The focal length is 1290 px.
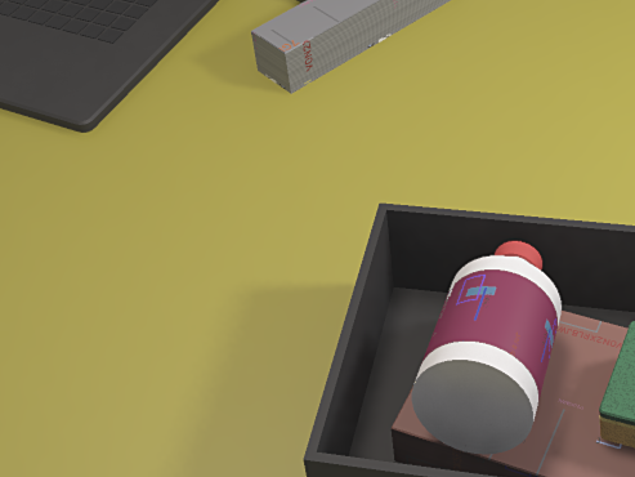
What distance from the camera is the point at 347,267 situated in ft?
2.928

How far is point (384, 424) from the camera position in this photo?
0.791 metres

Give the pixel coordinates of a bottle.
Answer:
(490, 352)

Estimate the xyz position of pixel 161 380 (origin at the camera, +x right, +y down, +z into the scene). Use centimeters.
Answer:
(-10.0, 9.2, 83.8)

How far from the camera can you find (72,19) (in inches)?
44.26

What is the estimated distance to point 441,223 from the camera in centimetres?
81.7

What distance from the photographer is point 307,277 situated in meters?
0.890

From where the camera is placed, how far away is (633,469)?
710mm

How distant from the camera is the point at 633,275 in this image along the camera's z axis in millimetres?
809

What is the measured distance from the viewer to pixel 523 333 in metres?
0.698
